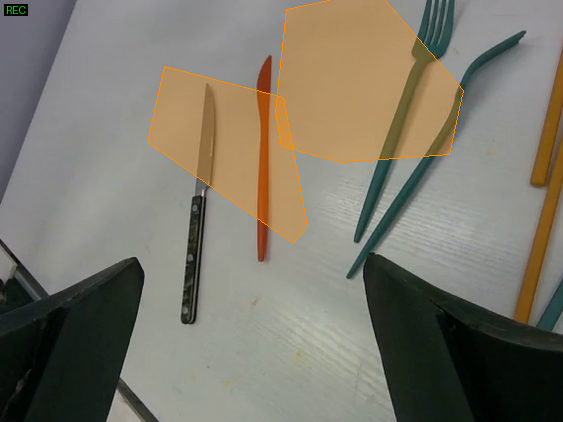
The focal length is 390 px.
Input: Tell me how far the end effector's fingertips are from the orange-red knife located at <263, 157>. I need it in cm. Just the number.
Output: 19.2
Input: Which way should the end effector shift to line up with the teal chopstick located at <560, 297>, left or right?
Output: right
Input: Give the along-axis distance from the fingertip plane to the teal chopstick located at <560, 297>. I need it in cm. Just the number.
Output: 0.9
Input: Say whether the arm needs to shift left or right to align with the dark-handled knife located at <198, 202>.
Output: left
